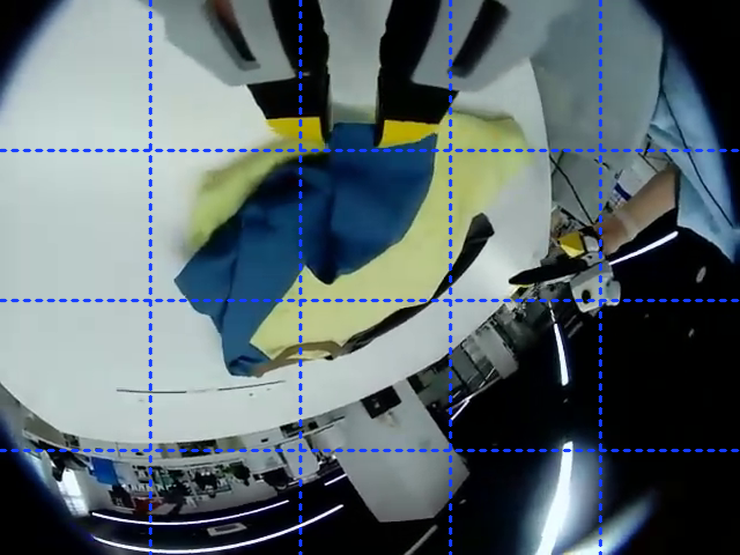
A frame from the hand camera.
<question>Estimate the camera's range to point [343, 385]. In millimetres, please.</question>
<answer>611 millimeters</answer>
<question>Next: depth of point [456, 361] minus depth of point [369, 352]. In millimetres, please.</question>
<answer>4299 millimeters</answer>
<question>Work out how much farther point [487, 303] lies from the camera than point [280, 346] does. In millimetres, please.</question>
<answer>621 millimeters</answer>
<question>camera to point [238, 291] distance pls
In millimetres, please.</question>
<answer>146 millimeters</answer>
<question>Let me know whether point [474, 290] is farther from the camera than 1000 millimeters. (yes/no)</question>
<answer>no</answer>
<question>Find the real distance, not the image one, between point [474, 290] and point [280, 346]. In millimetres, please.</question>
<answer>499 millimeters</answer>
